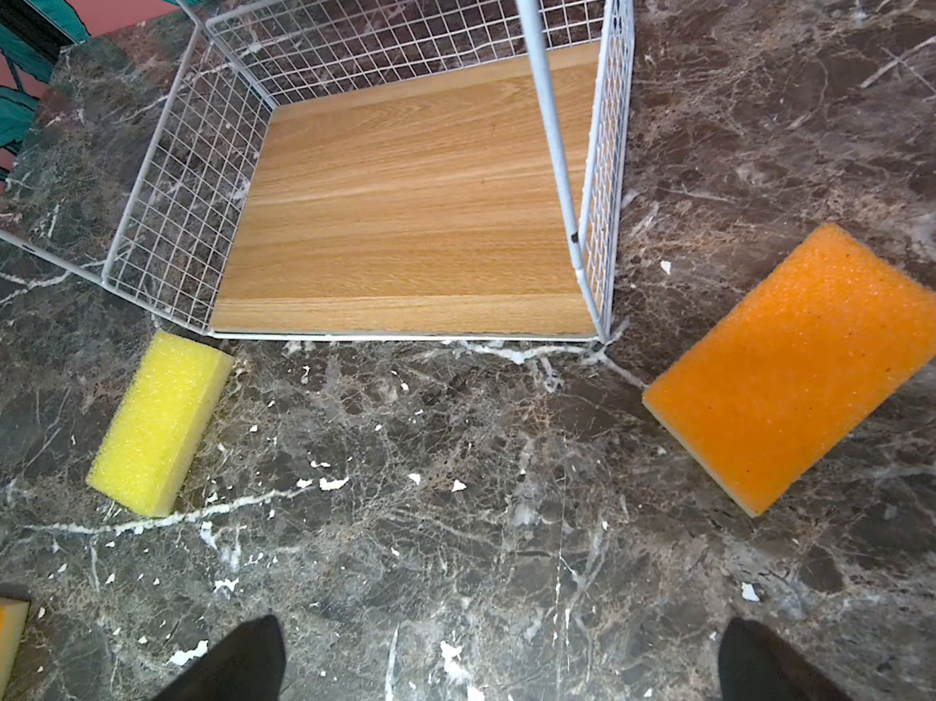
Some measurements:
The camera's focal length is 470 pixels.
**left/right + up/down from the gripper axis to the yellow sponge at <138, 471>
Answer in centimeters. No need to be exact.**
left: 25, down: 11

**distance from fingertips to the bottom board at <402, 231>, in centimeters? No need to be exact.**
27

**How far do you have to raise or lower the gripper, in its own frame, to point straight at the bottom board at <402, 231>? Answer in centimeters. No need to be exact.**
up: 3

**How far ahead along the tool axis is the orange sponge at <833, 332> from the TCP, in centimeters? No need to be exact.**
13

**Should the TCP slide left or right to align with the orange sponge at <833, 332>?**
right

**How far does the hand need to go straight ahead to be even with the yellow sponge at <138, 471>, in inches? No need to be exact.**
8

